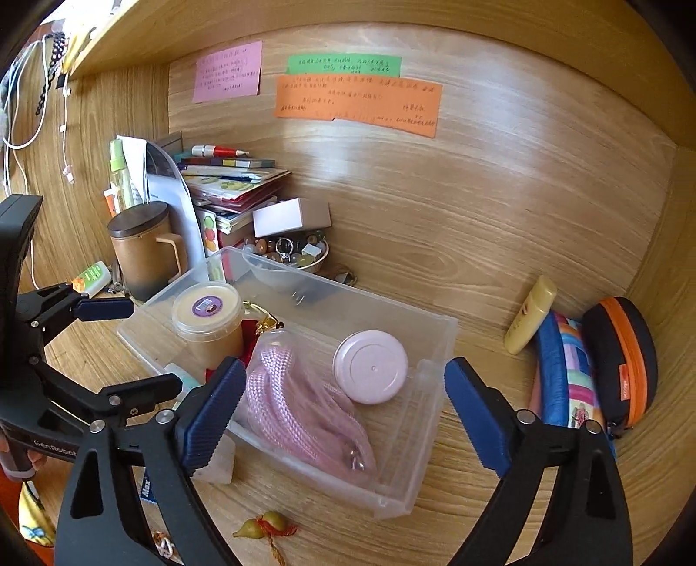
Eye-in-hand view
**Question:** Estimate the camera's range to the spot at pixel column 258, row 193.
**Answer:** It's roughly 30.6cm from the lens.

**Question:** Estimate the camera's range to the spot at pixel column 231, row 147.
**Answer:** It's roughly 34.9cm from the lens.

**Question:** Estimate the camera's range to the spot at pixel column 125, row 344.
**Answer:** It's roughly 24.0cm from the lens.

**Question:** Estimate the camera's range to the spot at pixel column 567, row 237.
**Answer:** It's roughly 23.0cm from the lens.

